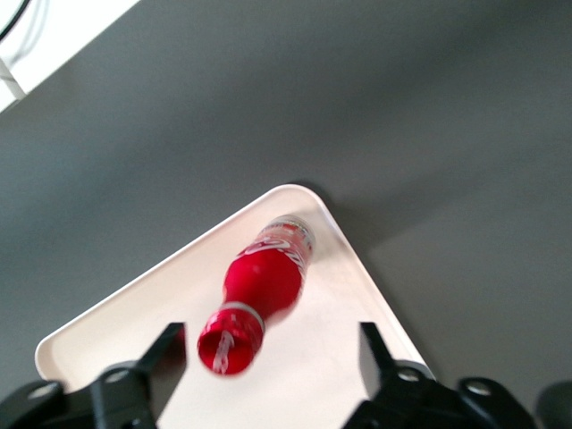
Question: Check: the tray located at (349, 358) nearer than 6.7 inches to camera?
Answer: Nope.

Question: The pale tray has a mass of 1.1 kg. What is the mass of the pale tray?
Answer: The pale tray has a mass of 1.1 kg.

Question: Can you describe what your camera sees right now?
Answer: A red bottle with a red cap is lying on a pale tray on a grey surface, with two black gripper fingers at the bottom of the view.

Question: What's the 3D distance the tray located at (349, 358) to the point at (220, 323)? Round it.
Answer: 9 inches.

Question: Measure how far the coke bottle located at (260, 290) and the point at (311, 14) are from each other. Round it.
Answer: 10 inches.

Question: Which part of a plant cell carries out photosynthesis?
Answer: The chloroplast

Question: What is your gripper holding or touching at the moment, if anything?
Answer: My gripper doesn't appear to be holding anything.

